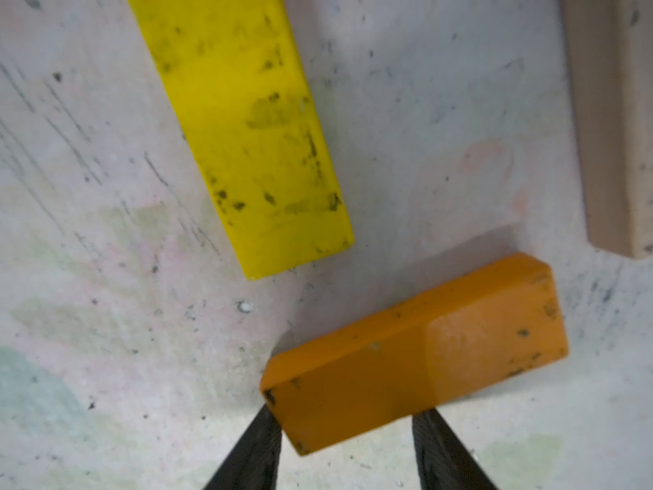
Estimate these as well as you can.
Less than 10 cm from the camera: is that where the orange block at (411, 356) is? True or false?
True.
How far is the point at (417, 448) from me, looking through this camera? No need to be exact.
9 cm.
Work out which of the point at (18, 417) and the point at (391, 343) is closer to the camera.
The point at (391, 343).
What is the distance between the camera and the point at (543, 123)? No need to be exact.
7 cm.
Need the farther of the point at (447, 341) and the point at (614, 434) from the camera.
The point at (614, 434).
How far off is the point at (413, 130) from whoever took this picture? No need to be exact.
7 cm.
